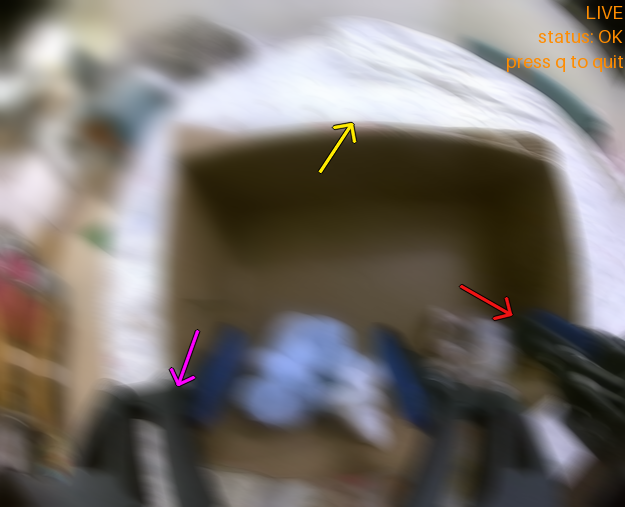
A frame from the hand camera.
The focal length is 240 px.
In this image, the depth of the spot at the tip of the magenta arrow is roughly 6.7 centimeters.
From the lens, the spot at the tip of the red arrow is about 18.0 centimeters away.
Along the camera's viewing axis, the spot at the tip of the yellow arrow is 37.7 centimeters out.
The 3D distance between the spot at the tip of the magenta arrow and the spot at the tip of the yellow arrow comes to 44.4 centimeters.
